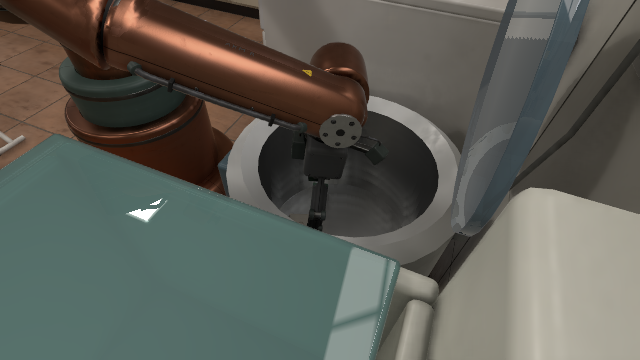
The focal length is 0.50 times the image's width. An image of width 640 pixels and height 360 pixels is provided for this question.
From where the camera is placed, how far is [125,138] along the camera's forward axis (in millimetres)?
863

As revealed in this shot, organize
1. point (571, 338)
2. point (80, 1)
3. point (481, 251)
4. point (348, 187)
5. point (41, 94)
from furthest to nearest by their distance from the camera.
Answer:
point (41, 94) > point (348, 187) > point (80, 1) > point (481, 251) > point (571, 338)

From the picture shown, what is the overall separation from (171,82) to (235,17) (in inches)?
98.24

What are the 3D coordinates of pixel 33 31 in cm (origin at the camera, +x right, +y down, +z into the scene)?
(-193.8, -100.4, 221.6)

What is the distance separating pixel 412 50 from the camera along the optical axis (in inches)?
24.35

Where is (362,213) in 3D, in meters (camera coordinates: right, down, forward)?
(0.099, 0.078, 0.763)

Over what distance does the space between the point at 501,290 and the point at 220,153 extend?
1164mm

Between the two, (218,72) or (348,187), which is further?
(348,187)

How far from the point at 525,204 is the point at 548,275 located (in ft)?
0.132

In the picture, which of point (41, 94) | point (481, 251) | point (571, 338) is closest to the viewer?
point (571, 338)

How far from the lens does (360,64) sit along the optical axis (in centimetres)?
39.5

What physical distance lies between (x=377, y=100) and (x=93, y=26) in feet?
1.578

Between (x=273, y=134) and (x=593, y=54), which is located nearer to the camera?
(x=593, y=54)

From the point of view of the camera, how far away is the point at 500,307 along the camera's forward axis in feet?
0.454

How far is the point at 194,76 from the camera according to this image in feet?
1.009

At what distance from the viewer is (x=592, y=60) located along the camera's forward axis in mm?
438

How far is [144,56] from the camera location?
0.293 meters

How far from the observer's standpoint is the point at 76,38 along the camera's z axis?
0.279m

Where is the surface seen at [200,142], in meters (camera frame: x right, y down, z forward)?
(-0.378, -0.118, 1.035)

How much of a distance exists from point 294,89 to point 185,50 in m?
0.104

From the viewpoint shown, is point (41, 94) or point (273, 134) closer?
point (273, 134)

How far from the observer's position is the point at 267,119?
0.338 m

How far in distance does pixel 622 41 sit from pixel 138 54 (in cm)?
52.0
